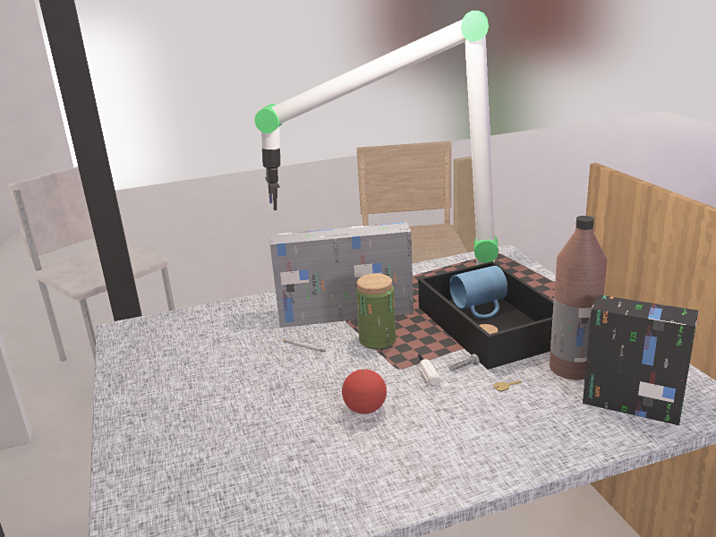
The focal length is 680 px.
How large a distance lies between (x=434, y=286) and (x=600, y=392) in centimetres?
49.1

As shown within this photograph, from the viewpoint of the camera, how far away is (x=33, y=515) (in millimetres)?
2231

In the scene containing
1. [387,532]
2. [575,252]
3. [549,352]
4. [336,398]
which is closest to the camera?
[387,532]

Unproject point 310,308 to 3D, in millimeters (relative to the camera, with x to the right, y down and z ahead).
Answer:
(-108, 90, 1533)

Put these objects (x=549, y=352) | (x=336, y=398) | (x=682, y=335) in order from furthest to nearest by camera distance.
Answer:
1. (x=549, y=352)
2. (x=336, y=398)
3. (x=682, y=335)

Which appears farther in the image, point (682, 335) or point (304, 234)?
point (304, 234)

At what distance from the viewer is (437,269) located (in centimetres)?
178.1

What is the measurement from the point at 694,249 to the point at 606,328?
603 millimetres

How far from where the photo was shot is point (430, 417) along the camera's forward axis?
1.213 metres

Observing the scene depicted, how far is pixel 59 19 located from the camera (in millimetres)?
2182

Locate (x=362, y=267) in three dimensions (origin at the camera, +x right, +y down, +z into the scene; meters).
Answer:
(0.009, -0.003, 1.505)

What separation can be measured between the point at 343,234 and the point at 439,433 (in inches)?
20.20

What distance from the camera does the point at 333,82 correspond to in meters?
1.540

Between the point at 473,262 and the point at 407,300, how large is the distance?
33.5cm

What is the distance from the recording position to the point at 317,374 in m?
1.361

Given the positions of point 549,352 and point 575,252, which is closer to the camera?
point 575,252

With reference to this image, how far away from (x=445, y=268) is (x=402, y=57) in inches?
22.35

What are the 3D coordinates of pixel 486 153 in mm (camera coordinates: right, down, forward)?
(292, -261, 1541)

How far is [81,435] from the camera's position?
261.1cm

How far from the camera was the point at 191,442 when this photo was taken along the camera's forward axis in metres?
1.188

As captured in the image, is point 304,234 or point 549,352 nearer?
point 549,352

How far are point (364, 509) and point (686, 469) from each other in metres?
1.136

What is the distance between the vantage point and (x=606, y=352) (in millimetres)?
1161
